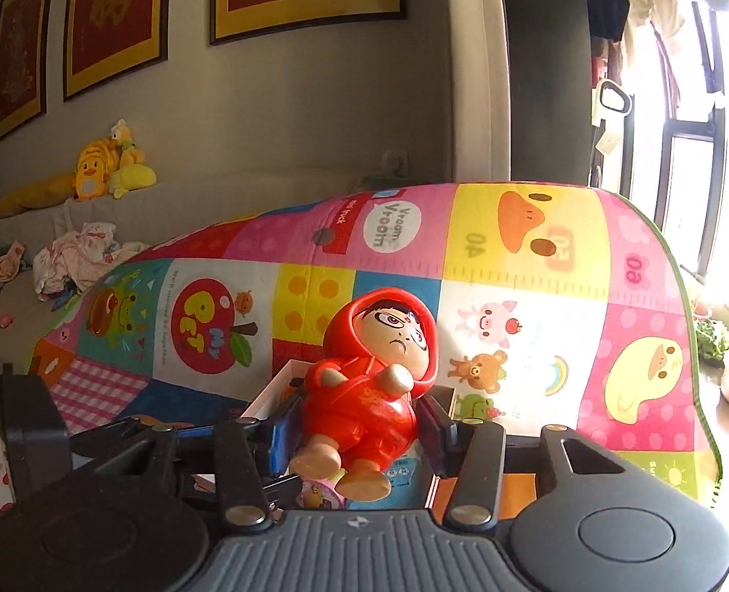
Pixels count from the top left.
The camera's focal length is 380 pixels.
depth reading for point 429,29:
38.1 inches
range to point 317,21:
40.3 inches
farthest of point 208,230 and point 241,94:
Point 241,94
point 138,300 vs point 155,179 nearer:
Point 138,300
depth of point 233,332:
19.1 inches
